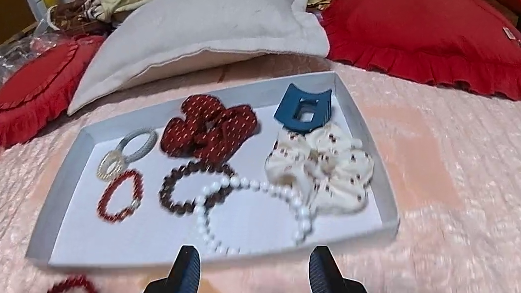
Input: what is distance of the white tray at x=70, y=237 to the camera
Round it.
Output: Approx. 11 inches.
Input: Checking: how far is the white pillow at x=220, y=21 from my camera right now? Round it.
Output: Approx. 15 inches.
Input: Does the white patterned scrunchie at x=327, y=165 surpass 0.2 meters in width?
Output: Nope.
